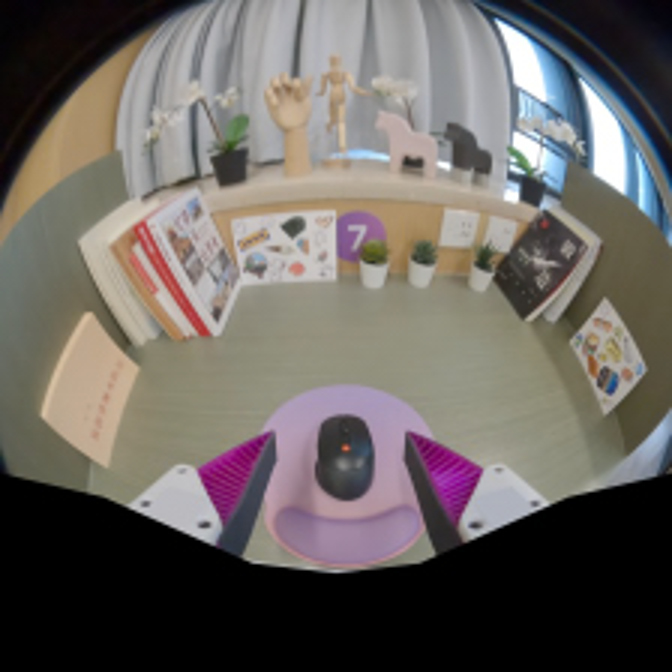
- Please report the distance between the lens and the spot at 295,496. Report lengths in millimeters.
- That's 262 mm.
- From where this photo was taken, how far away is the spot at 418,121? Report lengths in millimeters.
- The spot at 418,121 sits about 557 mm away.
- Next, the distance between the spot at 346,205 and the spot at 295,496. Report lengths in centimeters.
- They're about 49.1 cm apart.
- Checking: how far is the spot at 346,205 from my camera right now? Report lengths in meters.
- I'd say 0.467 m.
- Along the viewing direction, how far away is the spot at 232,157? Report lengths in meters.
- About 0.415 m from the camera.
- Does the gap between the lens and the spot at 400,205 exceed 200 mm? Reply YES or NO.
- YES
